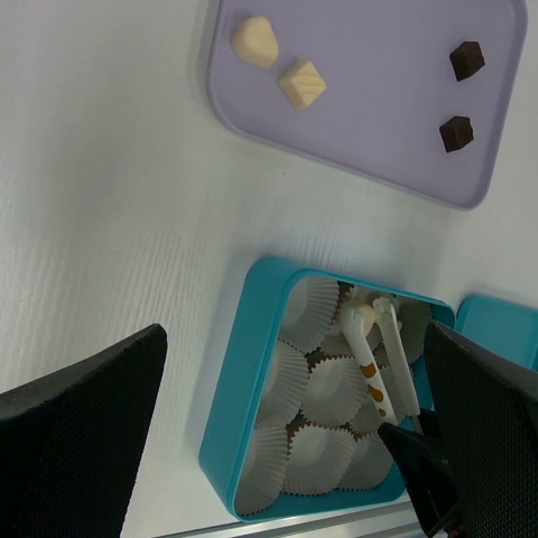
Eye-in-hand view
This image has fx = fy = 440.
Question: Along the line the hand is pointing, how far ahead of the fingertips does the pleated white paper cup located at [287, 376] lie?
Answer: 7.3 centimeters

